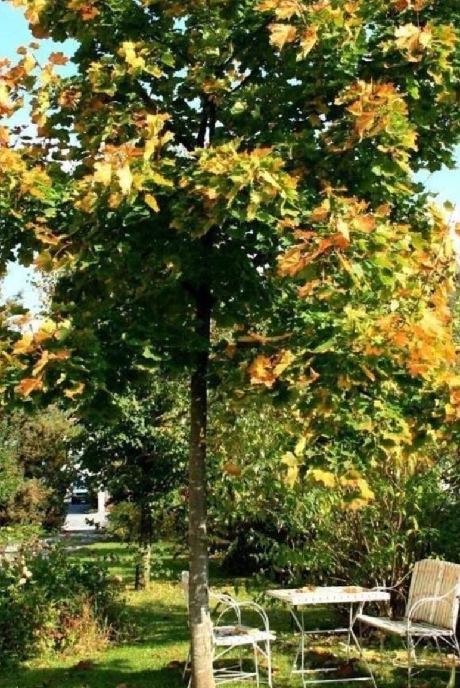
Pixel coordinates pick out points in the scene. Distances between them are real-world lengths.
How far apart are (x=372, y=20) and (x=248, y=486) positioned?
534 cm

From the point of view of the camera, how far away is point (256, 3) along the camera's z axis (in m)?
6.45

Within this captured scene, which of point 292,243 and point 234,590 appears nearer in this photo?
point 292,243

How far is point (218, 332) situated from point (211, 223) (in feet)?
21.2

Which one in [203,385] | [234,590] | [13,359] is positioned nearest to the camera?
[13,359]

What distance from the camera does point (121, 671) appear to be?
27.5 feet

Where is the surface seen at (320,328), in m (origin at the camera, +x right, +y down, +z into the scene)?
(0.52, -0.09, 5.83)

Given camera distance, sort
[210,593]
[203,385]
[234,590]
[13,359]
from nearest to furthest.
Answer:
1. [13,359]
2. [203,385]
3. [210,593]
4. [234,590]

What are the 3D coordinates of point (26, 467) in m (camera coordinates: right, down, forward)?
(-5.02, 3.04, 25.22)

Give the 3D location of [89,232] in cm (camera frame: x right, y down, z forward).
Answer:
(-86, -69, 622)

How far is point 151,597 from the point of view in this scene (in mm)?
12532

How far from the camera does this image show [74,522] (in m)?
35.0

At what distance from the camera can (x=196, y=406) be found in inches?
285

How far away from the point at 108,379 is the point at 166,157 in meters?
1.50

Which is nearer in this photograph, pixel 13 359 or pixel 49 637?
pixel 13 359

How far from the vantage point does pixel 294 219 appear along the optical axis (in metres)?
5.82

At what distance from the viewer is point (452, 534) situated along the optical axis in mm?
9182

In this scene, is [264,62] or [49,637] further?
[49,637]

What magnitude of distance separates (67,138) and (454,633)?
4.48 meters

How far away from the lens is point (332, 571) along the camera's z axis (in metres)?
10.1

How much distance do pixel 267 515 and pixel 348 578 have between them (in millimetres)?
1815

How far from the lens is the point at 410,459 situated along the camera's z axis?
882 cm

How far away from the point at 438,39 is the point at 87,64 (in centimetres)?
237
